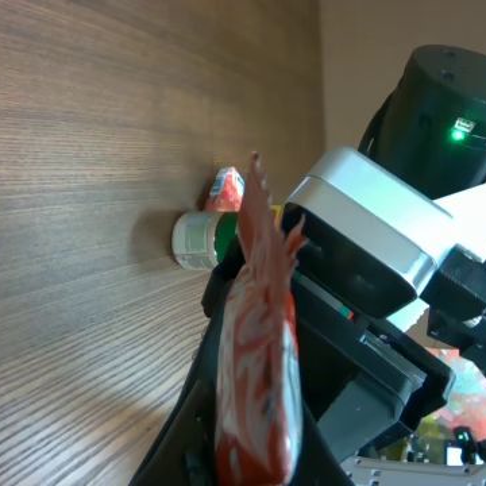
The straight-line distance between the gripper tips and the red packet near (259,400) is 27 mm.
